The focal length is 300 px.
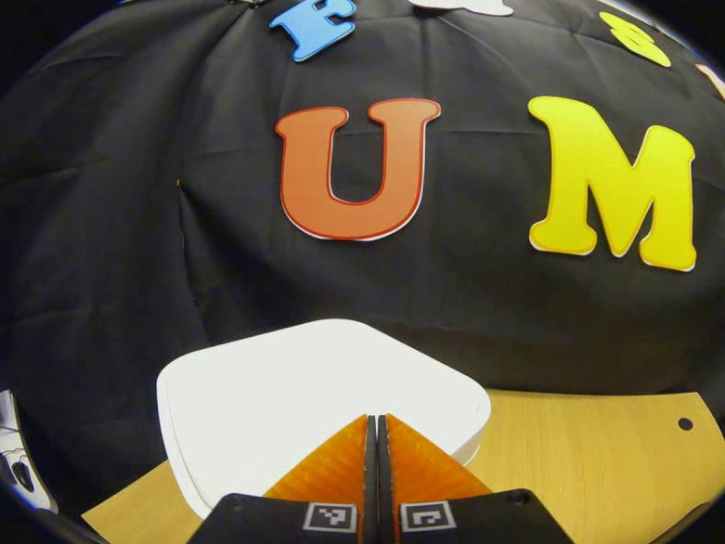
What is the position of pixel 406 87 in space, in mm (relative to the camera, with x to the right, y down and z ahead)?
(66, -361, 412)

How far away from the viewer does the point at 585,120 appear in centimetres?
30.9

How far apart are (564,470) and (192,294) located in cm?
85.3

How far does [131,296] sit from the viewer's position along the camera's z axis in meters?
0.512

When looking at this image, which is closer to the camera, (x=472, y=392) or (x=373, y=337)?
(x=472, y=392)

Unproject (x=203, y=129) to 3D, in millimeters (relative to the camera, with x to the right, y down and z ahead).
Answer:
(-367, -381, 539)

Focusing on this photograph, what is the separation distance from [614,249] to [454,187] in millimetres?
274

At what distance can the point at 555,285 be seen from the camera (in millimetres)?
381

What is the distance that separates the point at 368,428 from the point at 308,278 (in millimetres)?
424

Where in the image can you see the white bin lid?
[310, 396]

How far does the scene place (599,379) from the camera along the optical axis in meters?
0.403

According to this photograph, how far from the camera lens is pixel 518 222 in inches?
15.22

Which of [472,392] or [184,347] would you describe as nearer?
[472,392]

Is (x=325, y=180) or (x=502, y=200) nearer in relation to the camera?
(x=502, y=200)

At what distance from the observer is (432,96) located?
1.314 ft

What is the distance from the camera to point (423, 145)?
419 mm

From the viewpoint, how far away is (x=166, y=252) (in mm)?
572

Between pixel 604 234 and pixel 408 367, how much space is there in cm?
37.9
